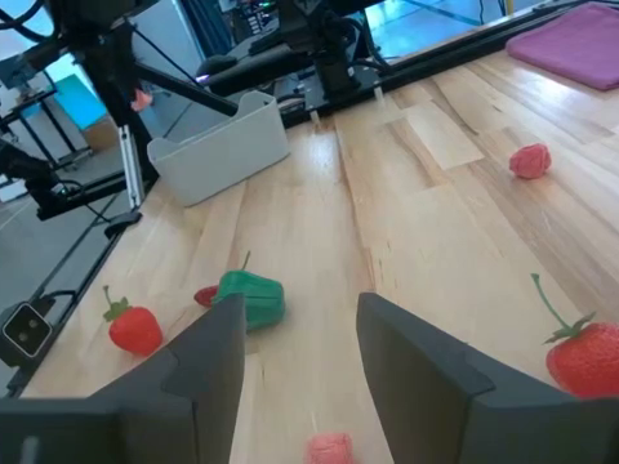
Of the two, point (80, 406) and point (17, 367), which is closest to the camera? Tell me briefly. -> Point (80, 406) is closer.
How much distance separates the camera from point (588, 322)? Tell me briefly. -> 24.3 centimetres.
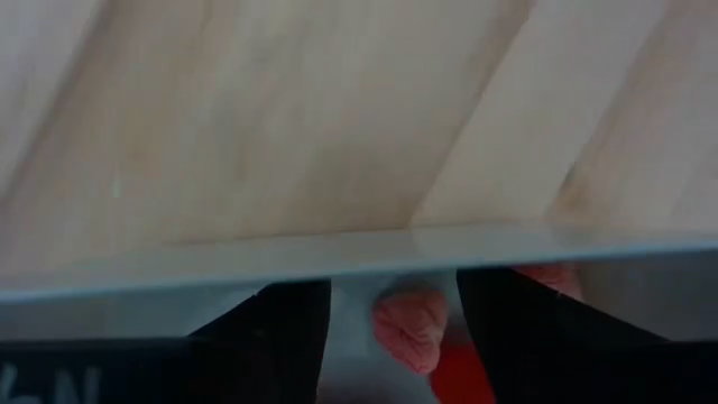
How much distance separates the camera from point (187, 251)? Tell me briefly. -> 13.9 centimetres.
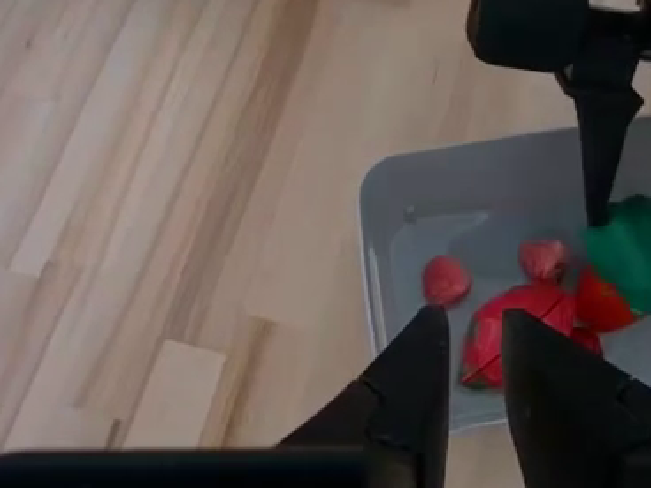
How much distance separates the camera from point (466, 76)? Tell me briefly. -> 39.0 centimetres.
